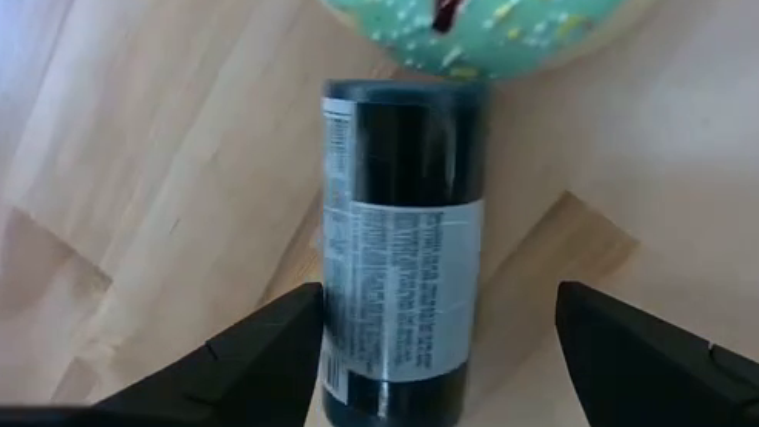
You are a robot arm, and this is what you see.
<question>Between the white label at 399,252 and the green-frosted donut at 478,2, which sits closer to the tool tip?</question>
<answer>The white label</answer>
<question>Gripper needs to face the bottle at 405,128. What's the shift across and up/down? Use mm.</question>
<answer>Left 9 mm / up 39 mm</answer>
